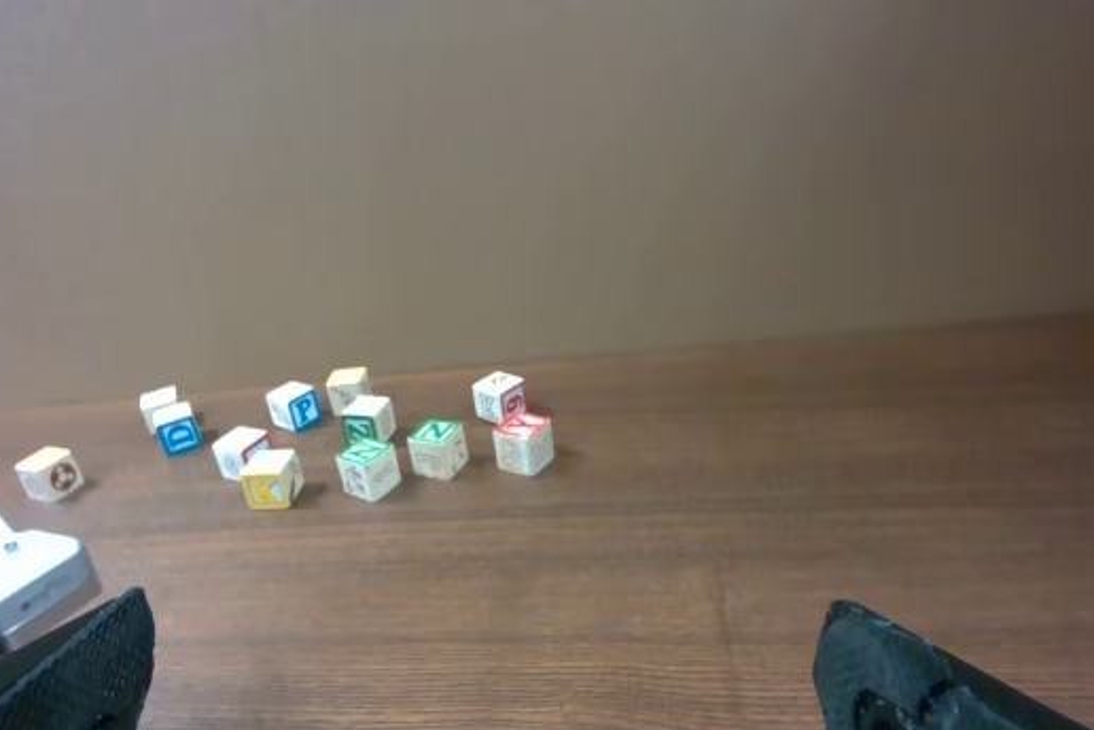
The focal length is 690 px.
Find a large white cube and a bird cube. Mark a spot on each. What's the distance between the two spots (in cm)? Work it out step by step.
Large white cube: pixel (367, 463), depth ~ 45.7 cm
Bird cube: pixel (47, 470), depth ~ 51.7 cm
Gap in the image plane ~ 25.4 cm
Depth gap = 51.7 - 45.7 = 6.0 cm
Straight-line distance = sqrt(gap in the image plane**2 + depth gap**2) = sqrt(25.4**2 + 6.0**2) = 26.1 cm
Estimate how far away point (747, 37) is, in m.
0.515
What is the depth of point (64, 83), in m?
0.573
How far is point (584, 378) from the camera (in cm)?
58.8
